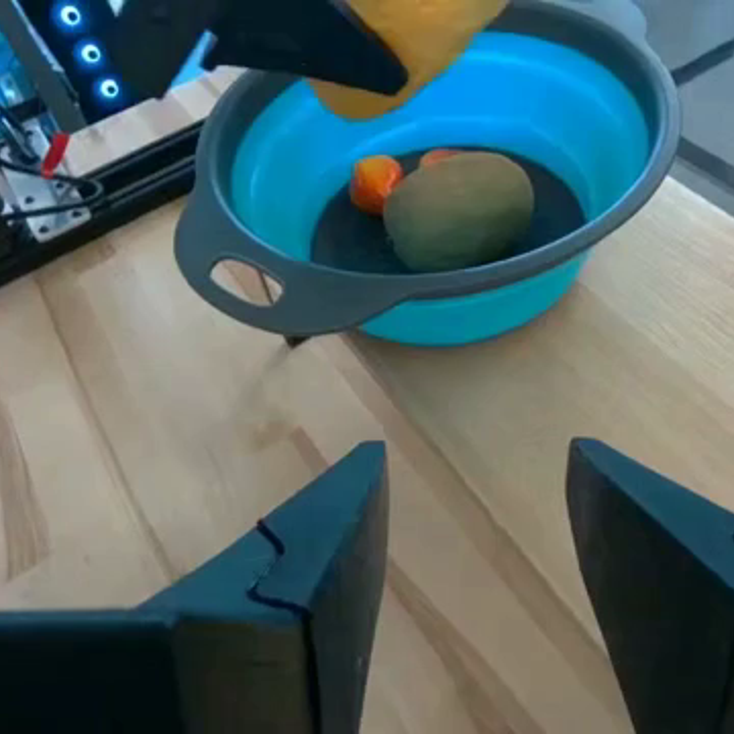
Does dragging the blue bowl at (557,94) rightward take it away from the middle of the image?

yes

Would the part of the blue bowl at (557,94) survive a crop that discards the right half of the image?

no

